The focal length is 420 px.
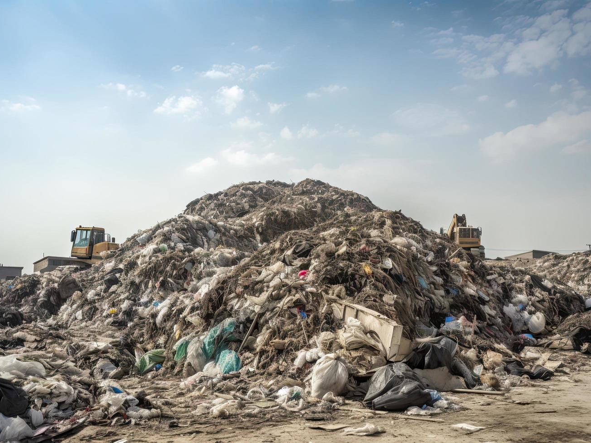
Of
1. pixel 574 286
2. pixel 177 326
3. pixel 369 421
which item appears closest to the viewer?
pixel 369 421

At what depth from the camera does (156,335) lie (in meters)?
8.03

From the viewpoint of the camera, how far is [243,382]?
5578 mm

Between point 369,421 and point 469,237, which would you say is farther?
point 469,237

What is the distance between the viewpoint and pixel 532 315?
8826 millimetres

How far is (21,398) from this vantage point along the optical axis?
13.2ft

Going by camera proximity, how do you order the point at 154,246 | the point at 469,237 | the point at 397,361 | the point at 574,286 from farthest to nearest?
the point at 469,237 > the point at 574,286 > the point at 154,246 > the point at 397,361

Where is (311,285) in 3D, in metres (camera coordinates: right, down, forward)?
(0.27, 1.06, 6.93)

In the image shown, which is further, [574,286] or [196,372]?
[574,286]

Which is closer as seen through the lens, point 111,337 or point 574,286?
point 111,337

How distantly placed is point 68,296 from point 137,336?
6192 mm

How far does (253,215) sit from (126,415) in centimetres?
1471

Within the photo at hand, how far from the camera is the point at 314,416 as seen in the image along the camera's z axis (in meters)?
4.24

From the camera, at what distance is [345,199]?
2224cm

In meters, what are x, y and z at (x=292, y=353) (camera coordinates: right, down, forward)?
(-0.04, 1.85, 5.87)

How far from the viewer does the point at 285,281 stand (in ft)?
23.3

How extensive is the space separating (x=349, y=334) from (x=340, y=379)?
78 cm

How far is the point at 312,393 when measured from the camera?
15.9 ft

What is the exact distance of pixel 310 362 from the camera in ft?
18.1

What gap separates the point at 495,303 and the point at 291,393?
5.87 m

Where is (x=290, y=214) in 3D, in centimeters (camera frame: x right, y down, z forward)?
(-21, -32, 1797)

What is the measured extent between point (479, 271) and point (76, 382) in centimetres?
876

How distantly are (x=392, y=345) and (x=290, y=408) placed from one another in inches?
58.9
